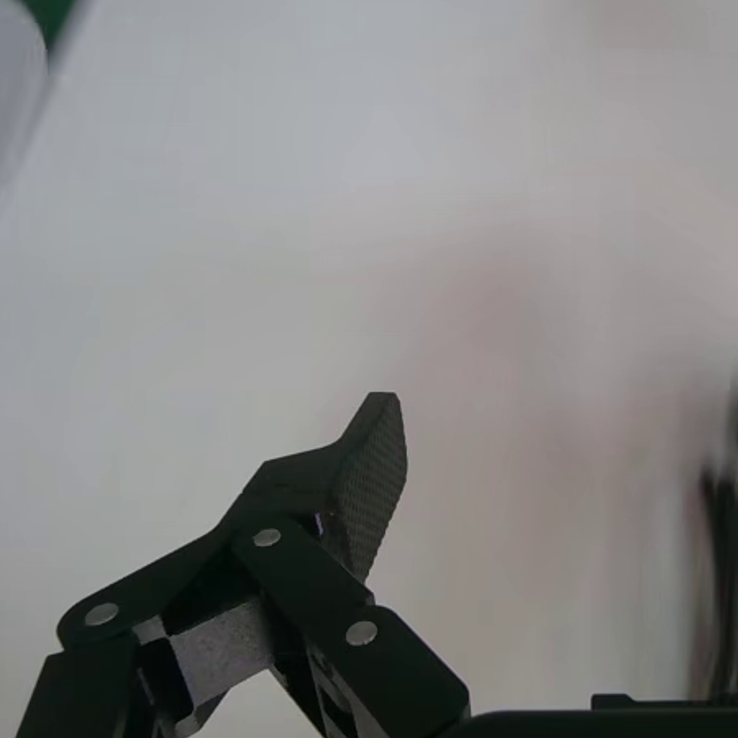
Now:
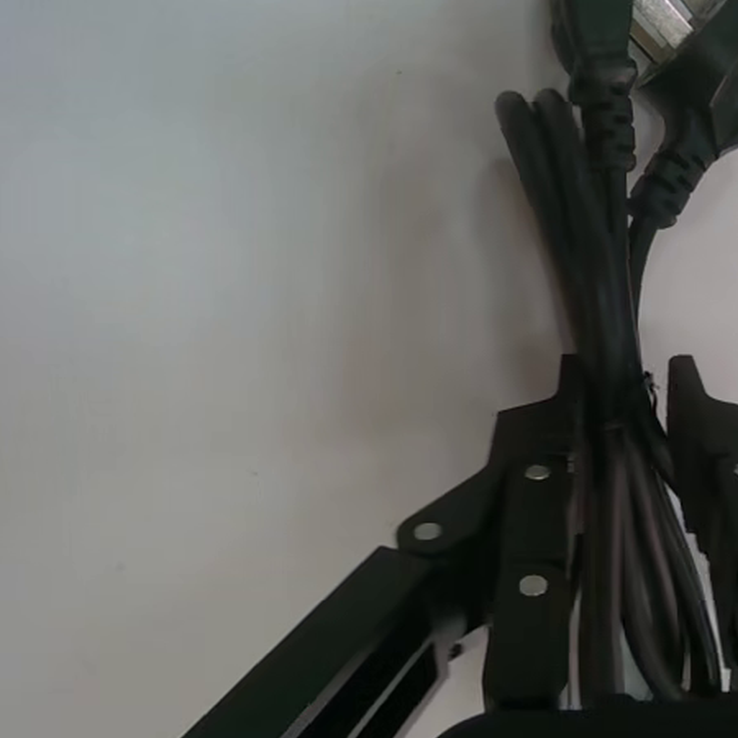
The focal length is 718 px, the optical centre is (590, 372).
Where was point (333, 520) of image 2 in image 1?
[626, 680]
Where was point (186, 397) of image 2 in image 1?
[560, 602]
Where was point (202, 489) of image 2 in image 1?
[563, 655]
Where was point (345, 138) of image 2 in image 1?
[643, 459]
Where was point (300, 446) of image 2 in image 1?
[612, 634]
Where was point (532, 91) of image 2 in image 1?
[737, 429]
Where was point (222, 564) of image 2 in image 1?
[570, 702]
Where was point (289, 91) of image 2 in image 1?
[619, 434]
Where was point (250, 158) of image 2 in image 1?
[598, 470]
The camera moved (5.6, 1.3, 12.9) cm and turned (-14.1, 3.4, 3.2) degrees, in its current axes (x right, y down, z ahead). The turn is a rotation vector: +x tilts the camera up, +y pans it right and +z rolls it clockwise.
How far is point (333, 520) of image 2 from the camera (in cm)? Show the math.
Match in image 1: (626, 680)
Lens distortion: small
Without the rotation = (626, 680) rotated by (14.1, -3.4, -3.2) degrees = (593, 486)
Disparity in x = 593 - 333 = 260 px
Pixels from centre = 593 - 590 = 3 px
Depth = (focal length * move right - pixels from centre * move ahead) / disparity = (718 * 5.6 - 3 * 12.9) / 260 = (4020.8 - 38.7) / 260 = 3982.1 / 260 = 15.3 cm
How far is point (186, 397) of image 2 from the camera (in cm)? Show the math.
Match in image 1: (560, 602)
Lens distortion: small
Without the rotation = (560, 602) rotated by (14.1, -3.4, -3.2) degrees = (527, 421)
Disparity in x = 527 - 186 = 341 px
Pixels from centre = 527 - 590 = -63 px
Depth = (focal length * move right - pixels from centre * move ahead) / disparity = (718 * 5.6 - (-63) * 12.9) / 341 = (4020.8 - (-812.7)) / 341 = 4833.5 / 341 = 14.2 cm
